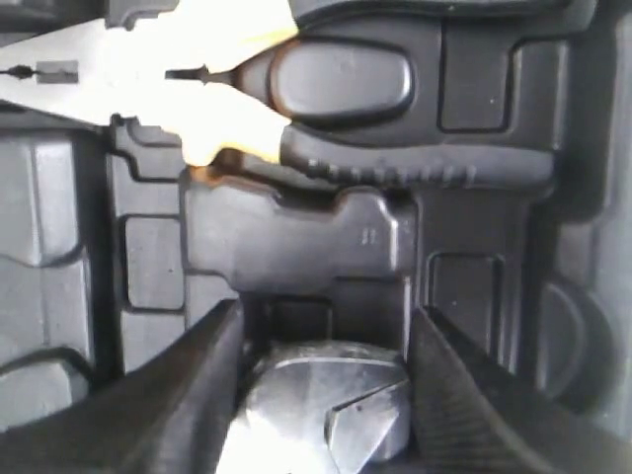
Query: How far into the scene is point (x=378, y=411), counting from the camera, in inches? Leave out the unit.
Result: 4.5
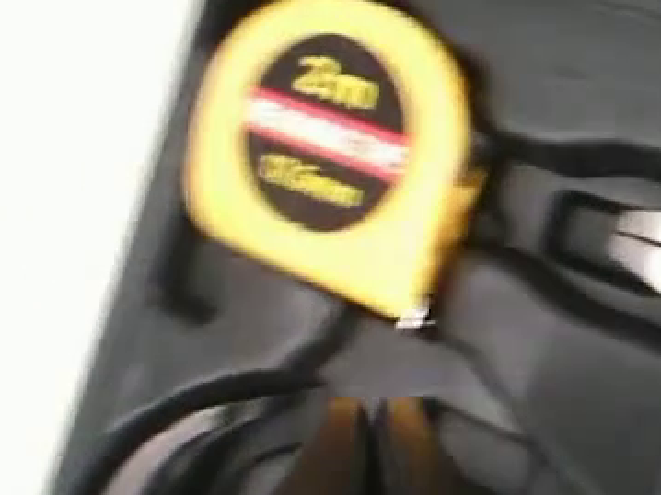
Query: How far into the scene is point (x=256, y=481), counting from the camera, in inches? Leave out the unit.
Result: 7.7
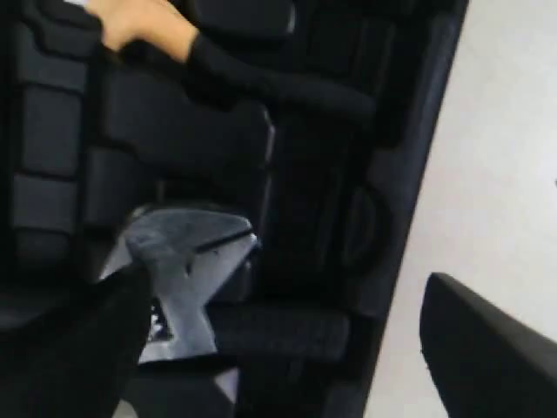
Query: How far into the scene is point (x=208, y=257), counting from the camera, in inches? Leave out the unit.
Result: 5.5
